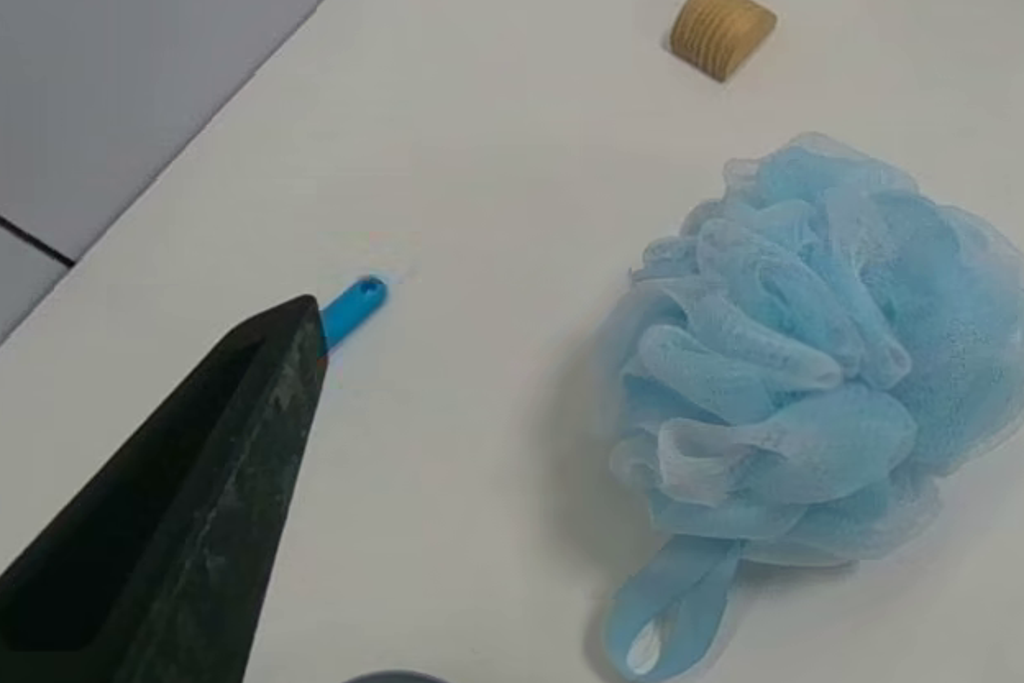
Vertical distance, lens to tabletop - 37.9 centimeters
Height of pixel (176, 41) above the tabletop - 5.1 centimeters
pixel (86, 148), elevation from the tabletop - 4.6 centimeters
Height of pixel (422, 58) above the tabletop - 0.0 centimeters
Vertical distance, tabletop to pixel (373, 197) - 0.0 centimeters
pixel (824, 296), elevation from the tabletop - 10.7 centimeters
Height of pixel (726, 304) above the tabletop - 11.4 centimeters
